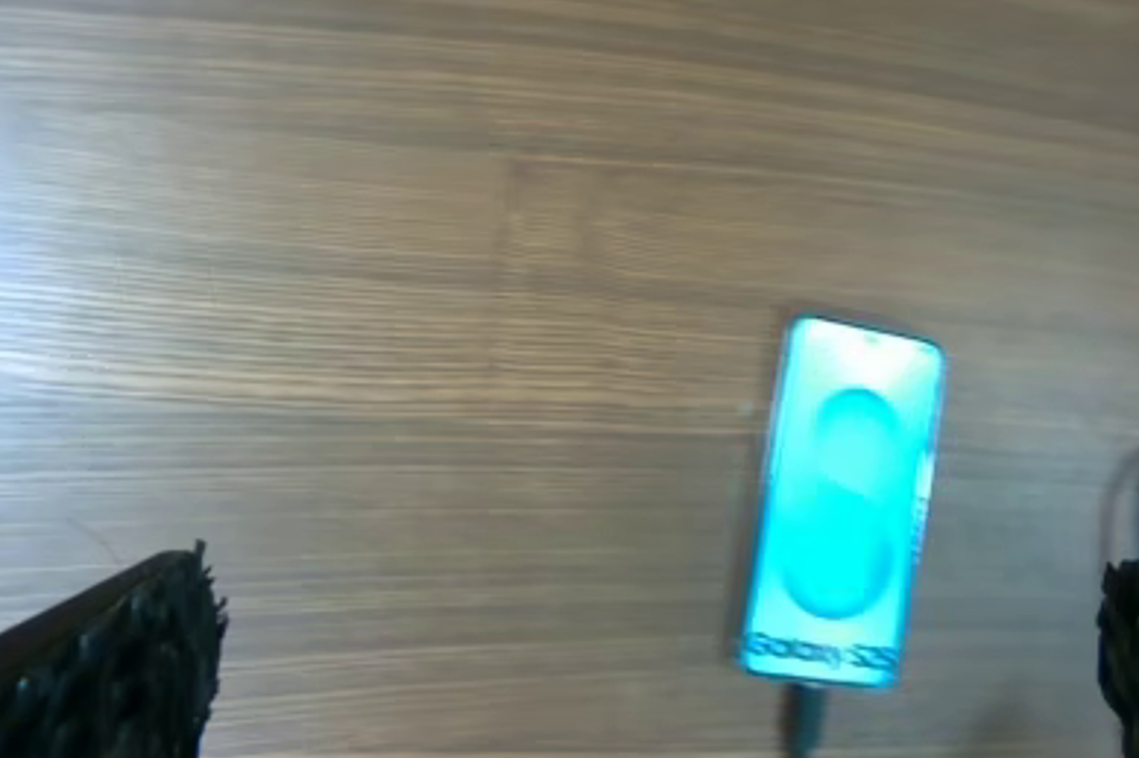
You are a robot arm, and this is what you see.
- Would the phone appear on the right or left if this photo were shown mirrored?
- Left.
- Suppose a toy car drives from the phone straight to the photo's left side. Does it have to cross the middle of the photo?
- Yes.
